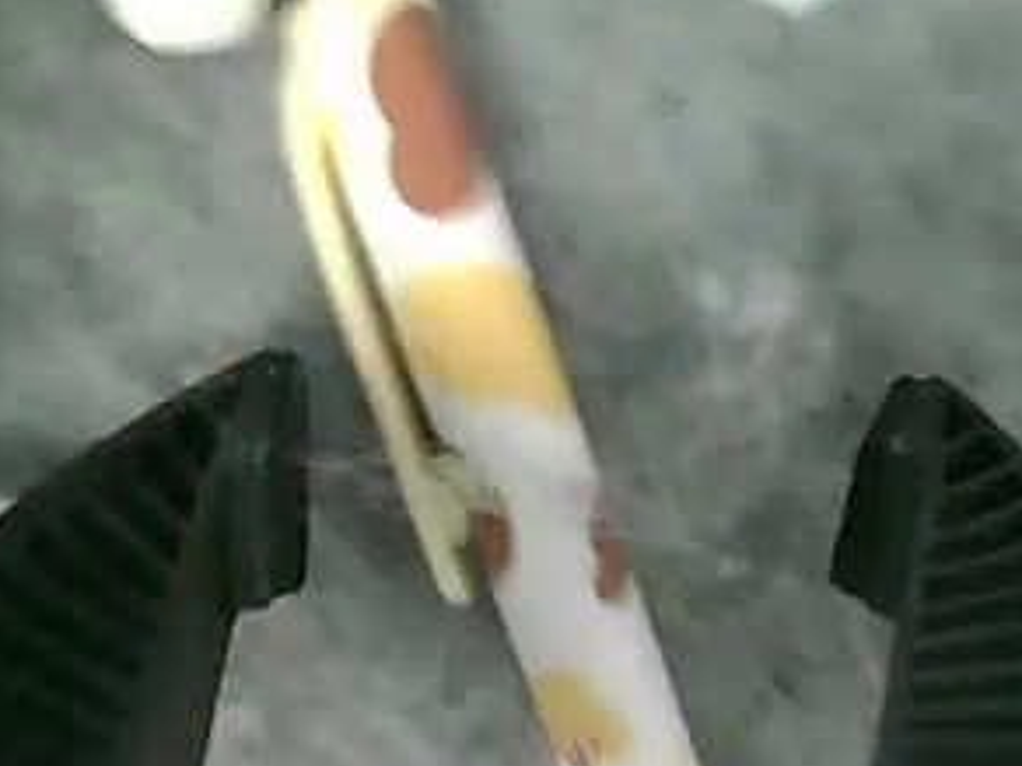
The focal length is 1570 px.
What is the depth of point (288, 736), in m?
0.131
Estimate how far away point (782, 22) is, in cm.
12.6
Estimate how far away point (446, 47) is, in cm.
12.4
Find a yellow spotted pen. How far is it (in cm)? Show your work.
Location: (421, 257)
Endpoints: (388, 455), (570, 390)
Size in pixels = sqrt((570 - 388)^2 + (455 - 390)^2) = 193 px
Actual size: about 1.5 cm
Depth = focal length * actual size / size in pixels = 1570 * 1.5 / 193 = 12.2 cm
